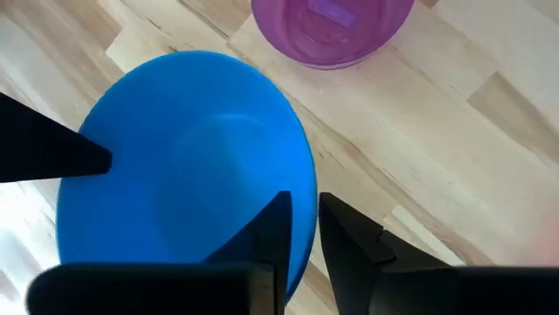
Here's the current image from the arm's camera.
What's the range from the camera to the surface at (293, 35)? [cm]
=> 24.9 cm
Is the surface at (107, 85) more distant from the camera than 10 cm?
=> yes
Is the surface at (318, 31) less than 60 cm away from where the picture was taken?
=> yes
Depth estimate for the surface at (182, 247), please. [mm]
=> 143 mm
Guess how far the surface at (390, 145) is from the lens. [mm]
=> 233 mm
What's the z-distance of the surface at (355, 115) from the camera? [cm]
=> 23.9 cm
